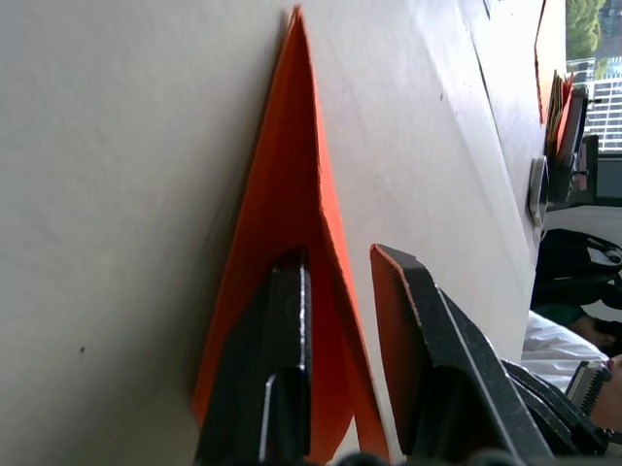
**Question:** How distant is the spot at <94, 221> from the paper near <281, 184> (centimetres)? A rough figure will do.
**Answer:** 4 cm

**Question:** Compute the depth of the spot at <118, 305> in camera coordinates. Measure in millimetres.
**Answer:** 70 mm

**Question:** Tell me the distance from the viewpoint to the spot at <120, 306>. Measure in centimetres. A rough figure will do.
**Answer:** 7 cm

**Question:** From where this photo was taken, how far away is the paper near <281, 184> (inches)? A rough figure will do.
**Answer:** 3 in

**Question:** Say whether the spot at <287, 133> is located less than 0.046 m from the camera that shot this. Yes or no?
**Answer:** No

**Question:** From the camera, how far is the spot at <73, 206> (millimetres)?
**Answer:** 63 mm

